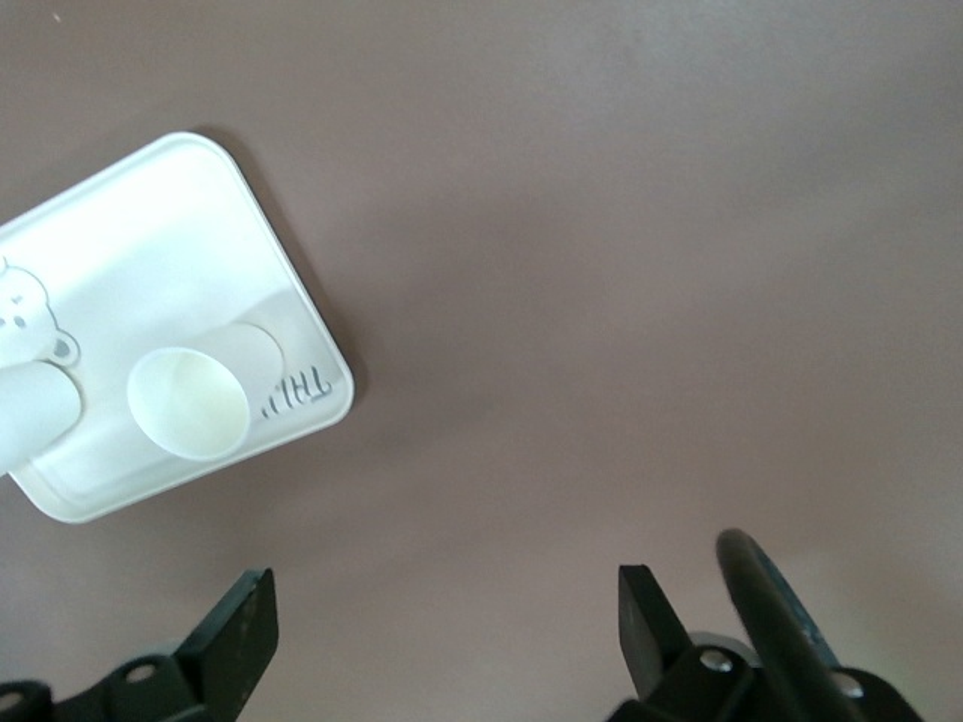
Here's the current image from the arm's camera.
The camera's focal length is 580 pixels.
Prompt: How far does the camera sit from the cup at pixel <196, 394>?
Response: approx. 39.8 cm

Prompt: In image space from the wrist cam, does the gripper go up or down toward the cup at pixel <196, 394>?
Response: up

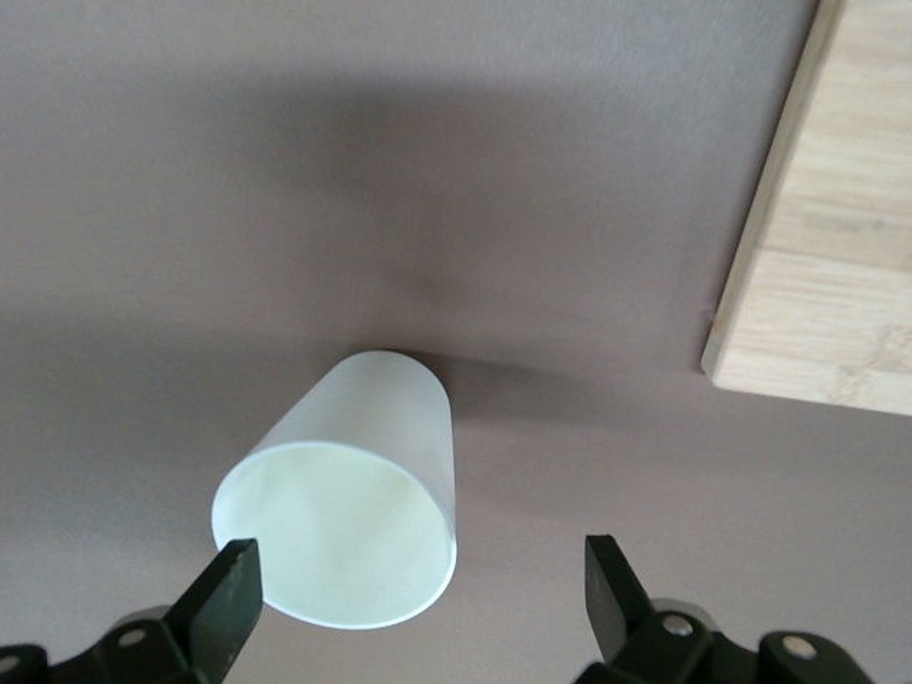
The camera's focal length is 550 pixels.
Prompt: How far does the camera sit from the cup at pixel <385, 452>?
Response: approx. 15.4 cm

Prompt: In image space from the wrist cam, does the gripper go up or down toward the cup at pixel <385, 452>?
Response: up

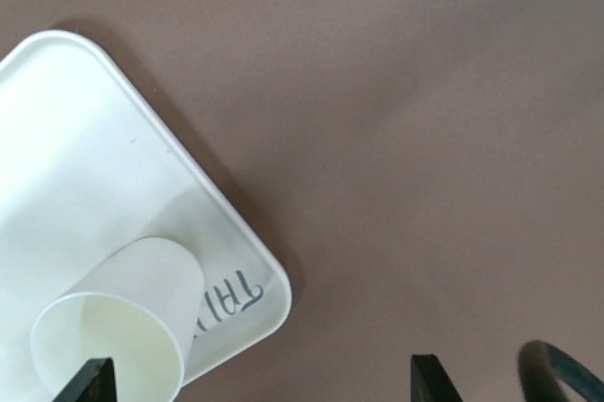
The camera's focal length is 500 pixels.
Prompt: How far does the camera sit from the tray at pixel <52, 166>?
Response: approx. 29.8 cm

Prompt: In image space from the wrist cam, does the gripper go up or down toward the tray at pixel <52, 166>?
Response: up

